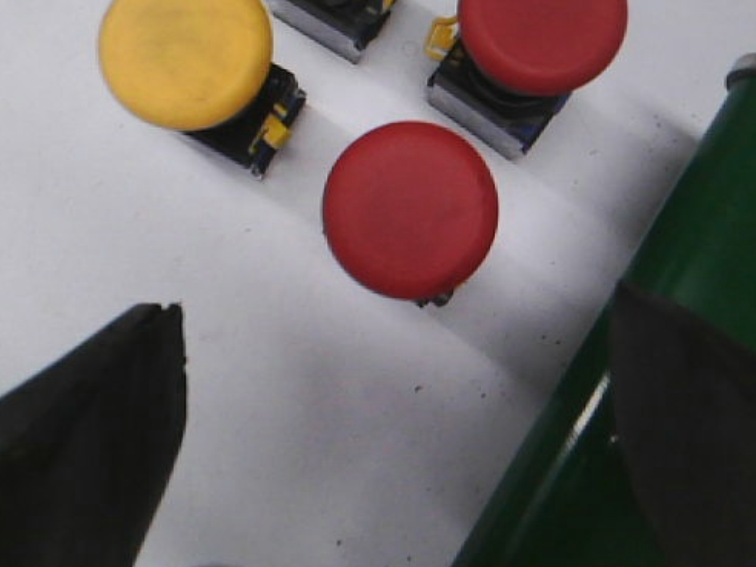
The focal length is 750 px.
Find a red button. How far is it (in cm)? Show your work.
Location: (411, 194)
Edges: (410, 122), (410, 298)
Size in pixels = 298 - 122 = 176 px
Real size ~ 3.8 cm
Distance = focal length * real size / size in pixels = 750 * 3.8 / 176 = 16.2 cm
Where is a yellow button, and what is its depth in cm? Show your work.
Location: (185, 43)
Edges: (99, 46), (271, 46)
Size in pixels = 271 - 99 = 172 px
Real size ~ 3.7 cm
Distance = focal length * real size / size in pixels = 750 * 3.7 / 172 = 16.1 cm
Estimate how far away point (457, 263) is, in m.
0.159
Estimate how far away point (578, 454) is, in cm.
15.9
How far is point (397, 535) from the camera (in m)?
0.220
